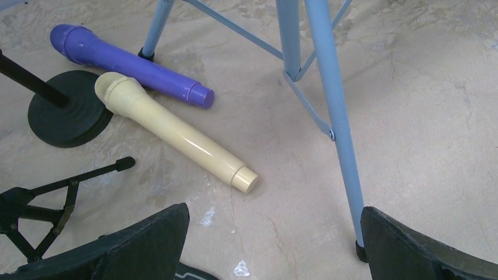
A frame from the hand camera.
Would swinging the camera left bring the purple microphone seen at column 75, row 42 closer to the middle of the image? yes
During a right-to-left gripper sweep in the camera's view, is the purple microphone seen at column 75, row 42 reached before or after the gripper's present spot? after
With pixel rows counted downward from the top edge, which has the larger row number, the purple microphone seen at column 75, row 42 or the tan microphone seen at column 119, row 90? the tan microphone
